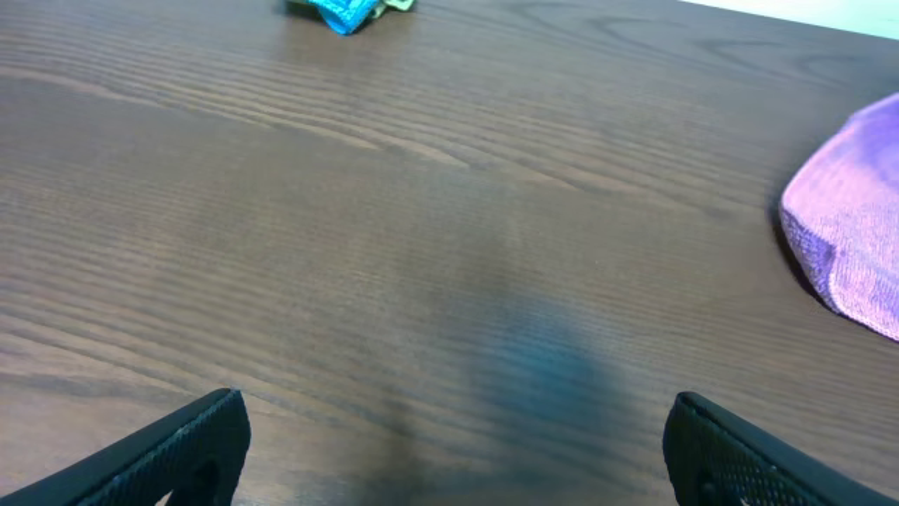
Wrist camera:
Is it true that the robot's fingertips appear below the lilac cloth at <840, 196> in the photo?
Yes.
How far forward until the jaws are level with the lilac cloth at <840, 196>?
Around 237 millimetres.
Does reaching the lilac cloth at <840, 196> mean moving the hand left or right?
Right.
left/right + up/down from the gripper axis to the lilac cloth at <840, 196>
276 millimetres to the right, then 32 millimetres down.
